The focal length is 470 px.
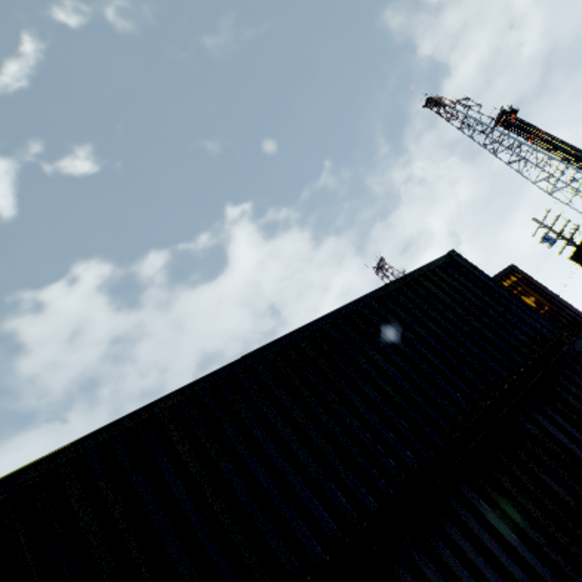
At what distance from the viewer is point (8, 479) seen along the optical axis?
5.64 metres

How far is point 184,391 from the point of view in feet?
22.2

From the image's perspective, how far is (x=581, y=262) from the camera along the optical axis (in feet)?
74.5

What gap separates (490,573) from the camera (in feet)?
19.6

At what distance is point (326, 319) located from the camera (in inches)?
326

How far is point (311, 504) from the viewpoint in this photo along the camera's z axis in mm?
6072

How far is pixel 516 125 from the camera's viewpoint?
169 feet
